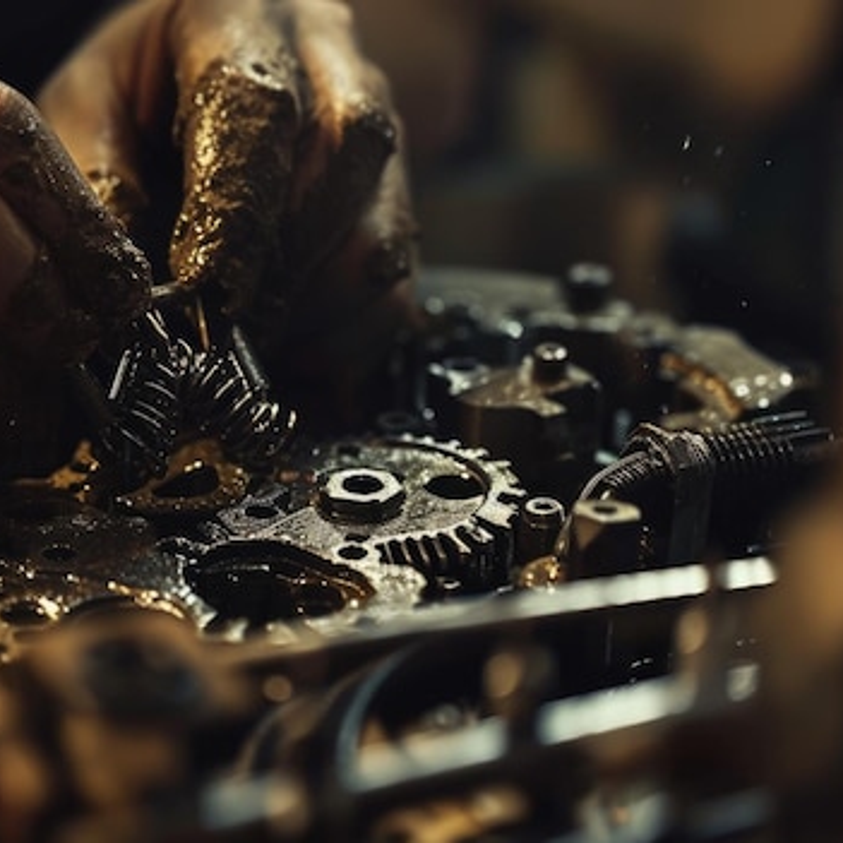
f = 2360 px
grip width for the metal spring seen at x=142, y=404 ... 1.5 cm
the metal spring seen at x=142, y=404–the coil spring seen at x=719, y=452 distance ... 11.8 cm
